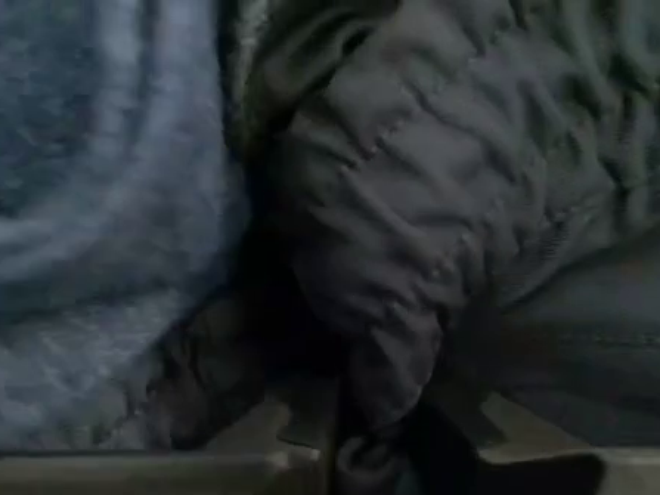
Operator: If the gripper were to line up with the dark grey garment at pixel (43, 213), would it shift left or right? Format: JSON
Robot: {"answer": "left"}
